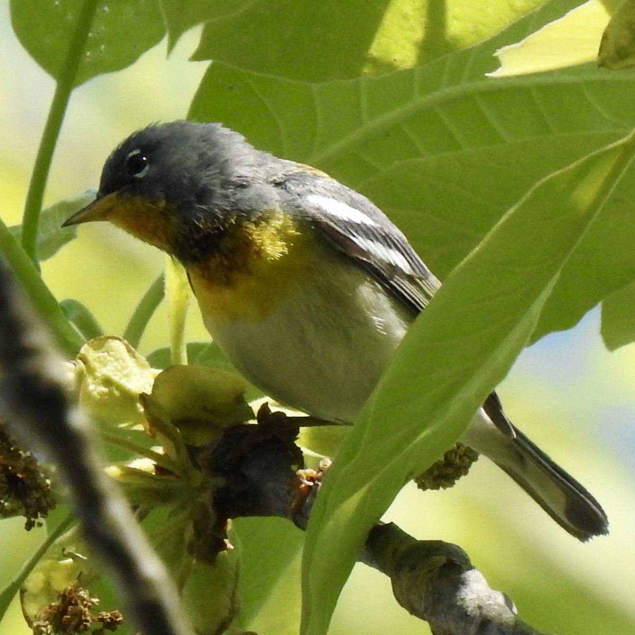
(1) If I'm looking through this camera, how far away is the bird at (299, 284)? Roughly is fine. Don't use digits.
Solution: twenty-four centimetres
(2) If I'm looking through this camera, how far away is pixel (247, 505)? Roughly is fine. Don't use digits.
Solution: nineteen centimetres
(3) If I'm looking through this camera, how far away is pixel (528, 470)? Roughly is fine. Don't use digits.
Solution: twenty-seven centimetres
